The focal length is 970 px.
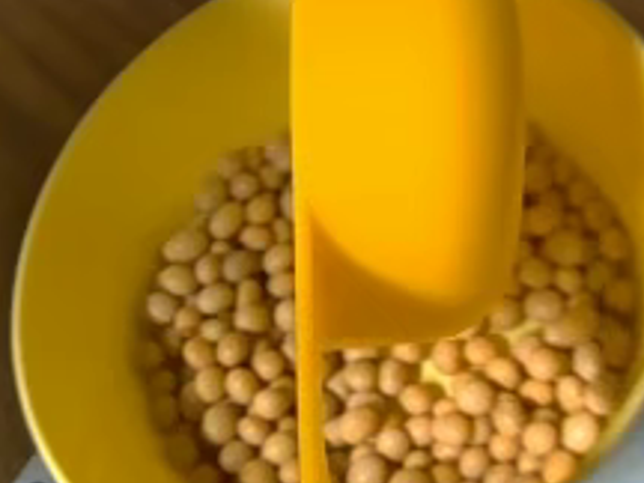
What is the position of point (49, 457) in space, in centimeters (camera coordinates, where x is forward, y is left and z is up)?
(15.8, 4.5, -3.6)

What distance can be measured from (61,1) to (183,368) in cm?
19.3

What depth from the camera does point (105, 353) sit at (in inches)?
7.39

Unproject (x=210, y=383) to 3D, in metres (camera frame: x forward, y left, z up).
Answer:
(0.187, 0.022, -0.028)

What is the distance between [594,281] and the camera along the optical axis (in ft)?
0.583

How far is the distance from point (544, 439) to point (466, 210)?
0.209 feet

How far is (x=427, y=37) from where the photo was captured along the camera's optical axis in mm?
121

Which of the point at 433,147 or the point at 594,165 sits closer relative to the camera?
the point at 433,147

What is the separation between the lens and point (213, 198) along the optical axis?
207 mm

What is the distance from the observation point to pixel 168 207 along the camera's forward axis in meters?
0.206

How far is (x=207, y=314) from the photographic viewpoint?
0.195m

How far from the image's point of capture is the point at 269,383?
186mm

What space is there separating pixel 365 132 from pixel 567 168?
0.078 metres

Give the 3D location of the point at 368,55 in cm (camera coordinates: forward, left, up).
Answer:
(12.0, -0.6, 2.3)

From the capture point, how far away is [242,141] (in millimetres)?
209

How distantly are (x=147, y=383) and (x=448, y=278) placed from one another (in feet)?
0.294

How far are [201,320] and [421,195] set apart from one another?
86 mm

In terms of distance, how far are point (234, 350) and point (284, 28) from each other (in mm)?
65

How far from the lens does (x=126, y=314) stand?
0.196m
